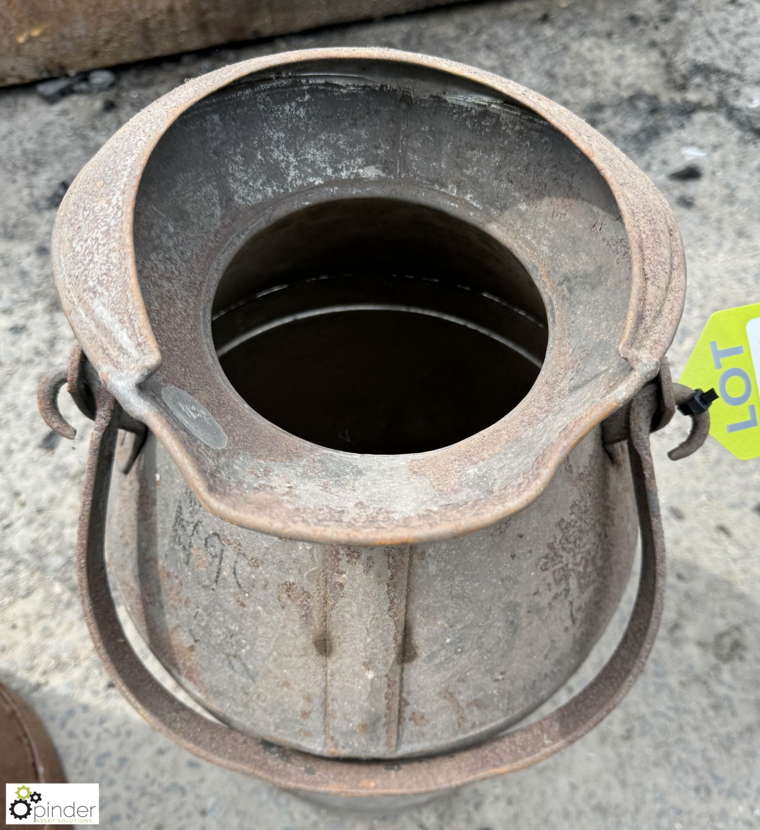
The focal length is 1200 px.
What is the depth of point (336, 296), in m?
0.771
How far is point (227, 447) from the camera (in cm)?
50.7
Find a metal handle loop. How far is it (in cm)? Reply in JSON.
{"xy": [368, 771], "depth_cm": 60.4}
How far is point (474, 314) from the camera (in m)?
0.764
